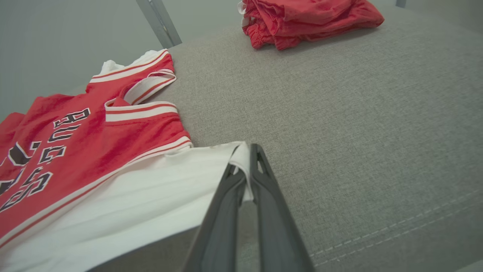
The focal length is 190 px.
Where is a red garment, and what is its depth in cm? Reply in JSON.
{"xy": [285, 22], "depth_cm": 21.6}
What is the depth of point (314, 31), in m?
0.23
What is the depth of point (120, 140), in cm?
17.8
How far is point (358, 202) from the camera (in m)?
0.12
